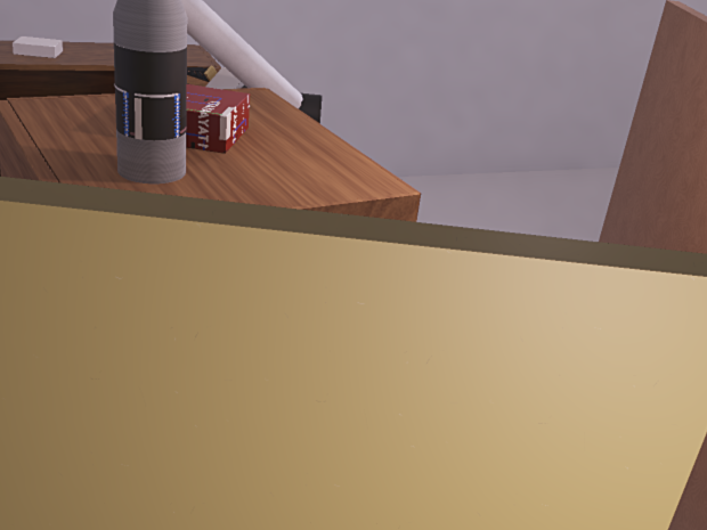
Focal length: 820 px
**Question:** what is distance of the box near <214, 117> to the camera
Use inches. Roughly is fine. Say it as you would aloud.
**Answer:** thirty-one inches

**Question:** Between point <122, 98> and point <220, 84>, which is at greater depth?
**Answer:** point <220, 84>

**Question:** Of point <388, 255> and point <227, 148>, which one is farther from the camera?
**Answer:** point <227, 148>

